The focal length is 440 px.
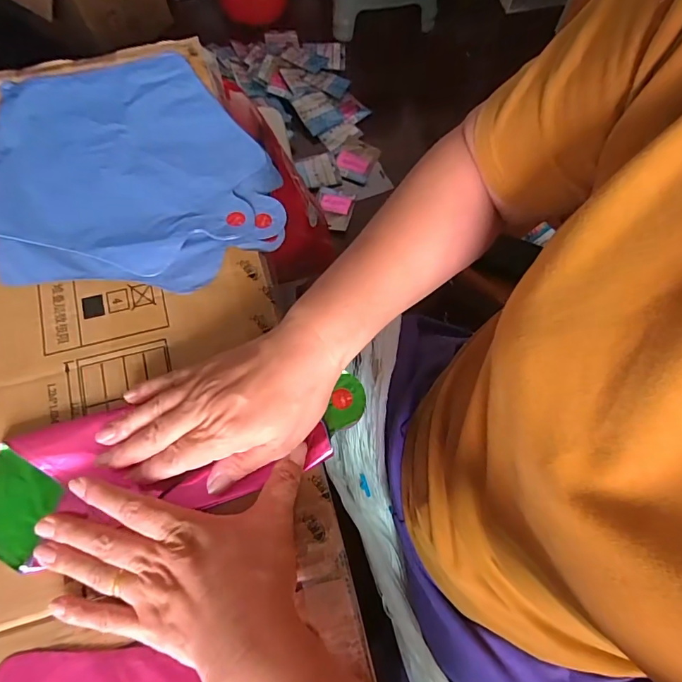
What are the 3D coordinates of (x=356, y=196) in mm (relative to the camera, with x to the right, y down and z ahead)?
(49, -444, 1396)

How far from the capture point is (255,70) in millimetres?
1539

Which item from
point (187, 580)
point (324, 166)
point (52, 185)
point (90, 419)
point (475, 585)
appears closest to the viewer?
point (187, 580)

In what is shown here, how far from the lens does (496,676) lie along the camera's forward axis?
37.3 centimetres

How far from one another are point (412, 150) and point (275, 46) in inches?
30.99

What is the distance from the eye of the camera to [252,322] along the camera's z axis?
34.5 centimetres

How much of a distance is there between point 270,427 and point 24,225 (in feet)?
0.922

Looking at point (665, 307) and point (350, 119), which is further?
point (350, 119)

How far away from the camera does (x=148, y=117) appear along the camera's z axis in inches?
16.85

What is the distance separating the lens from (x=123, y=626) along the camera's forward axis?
0.804ft

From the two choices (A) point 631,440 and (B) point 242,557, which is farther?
(B) point 242,557

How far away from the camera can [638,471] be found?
0.573 ft

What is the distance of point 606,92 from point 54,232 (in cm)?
39.1

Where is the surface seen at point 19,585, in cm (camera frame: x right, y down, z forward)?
(-20.1, 15.4, 26.6)

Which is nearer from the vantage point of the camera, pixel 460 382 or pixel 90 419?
pixel 90 419

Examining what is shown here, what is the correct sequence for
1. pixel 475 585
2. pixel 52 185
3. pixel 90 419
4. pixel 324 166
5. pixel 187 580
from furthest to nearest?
1. pixel 324 166
2. pixel 52 185
3. pixel 475 585
4. pixel 90 419
5. pixel 187 580

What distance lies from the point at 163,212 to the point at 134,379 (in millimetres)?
146

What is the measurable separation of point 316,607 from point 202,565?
3.22 inches

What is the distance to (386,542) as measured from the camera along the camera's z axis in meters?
0.479

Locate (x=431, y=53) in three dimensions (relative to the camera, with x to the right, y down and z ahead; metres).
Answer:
(0.386, -1.202, 1.932)

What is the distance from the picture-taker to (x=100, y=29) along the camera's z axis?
1503 millimetres

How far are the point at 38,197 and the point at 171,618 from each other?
0.355 meters

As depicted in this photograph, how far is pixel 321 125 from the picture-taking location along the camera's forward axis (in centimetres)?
151.6
